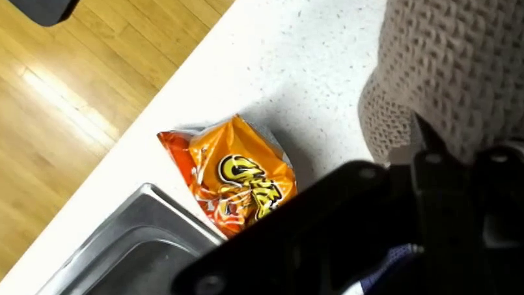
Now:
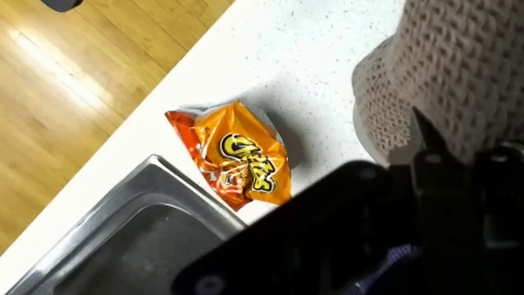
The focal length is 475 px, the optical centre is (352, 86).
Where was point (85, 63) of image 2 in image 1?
[91, 97]
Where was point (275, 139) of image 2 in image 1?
[281, 159]
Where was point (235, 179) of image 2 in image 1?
[236, 208]
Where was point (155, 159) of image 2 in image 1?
[149, 189]
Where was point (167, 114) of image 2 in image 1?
[160, 135]
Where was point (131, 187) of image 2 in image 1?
[122, 220]
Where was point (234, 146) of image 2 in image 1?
[234, 170]
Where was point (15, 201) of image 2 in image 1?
[19, 242]
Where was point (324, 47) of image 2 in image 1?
[336, 52]
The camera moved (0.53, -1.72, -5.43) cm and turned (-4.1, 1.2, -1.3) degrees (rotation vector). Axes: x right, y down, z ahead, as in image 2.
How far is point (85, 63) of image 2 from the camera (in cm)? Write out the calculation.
Match in image 1: (91, 97)
Lens distortion: small
Without the rotation = (91, 97) rotated by (4.1, -1.2, 1.3) degrees = (78, 57)
Shift in x = 78 - 85 = -7 px, too small to triangulate
Depth by eye: about 158.7 cm
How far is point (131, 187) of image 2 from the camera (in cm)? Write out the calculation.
Match in image 1: (122, 220)
Lens distortion: small
Without the rotation = (122, 220) rotated by (4.1, -1.2, 1.3) degrees = (111, 180)
Shift in x = 111 - 131 = -20 px
Pixels from centre = 111 - 352 = -241 px
Depth = (focal length * move right - pixels from centre * move ahead) / shift = (475 * 0.53 - (-241) * (-5.43)) / (-20) = (251.75 - 1308.63) / (-20) = -1056.88 / (-20) = 52.8 cm
